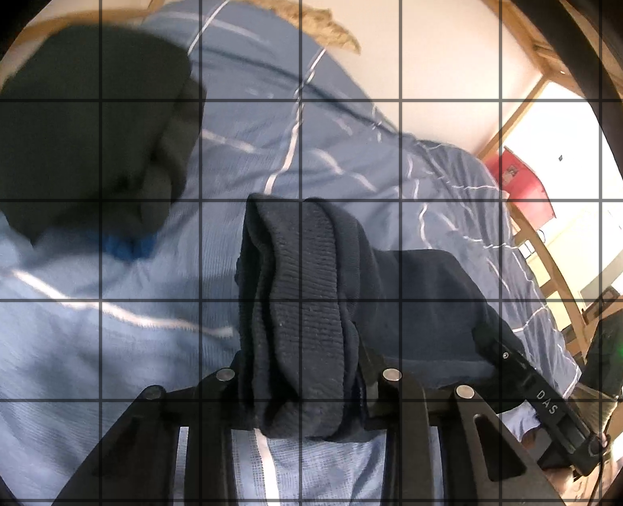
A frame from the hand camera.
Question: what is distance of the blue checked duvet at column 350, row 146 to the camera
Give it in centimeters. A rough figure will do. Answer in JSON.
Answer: {"result_cm": 43}

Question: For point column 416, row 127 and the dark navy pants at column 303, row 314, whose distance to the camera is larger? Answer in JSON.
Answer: {"result": "point column 416, row 127"}

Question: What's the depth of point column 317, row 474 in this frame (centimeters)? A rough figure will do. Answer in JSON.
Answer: {"result_cm": 12}

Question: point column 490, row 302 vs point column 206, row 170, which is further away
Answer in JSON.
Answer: {"result": "point column 490, row 302"}

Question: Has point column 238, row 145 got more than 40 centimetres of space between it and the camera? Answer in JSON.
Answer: {"result": false}

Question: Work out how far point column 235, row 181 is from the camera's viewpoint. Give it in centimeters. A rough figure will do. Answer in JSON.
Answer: {"result_cm": 27}

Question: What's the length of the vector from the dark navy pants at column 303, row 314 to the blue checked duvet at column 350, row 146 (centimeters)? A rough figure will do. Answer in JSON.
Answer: {"result_cm": 42}

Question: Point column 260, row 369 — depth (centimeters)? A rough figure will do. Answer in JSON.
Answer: {"result_cm": 7}

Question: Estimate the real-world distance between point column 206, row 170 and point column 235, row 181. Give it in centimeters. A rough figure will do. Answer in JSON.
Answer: {"result_cm": 4}

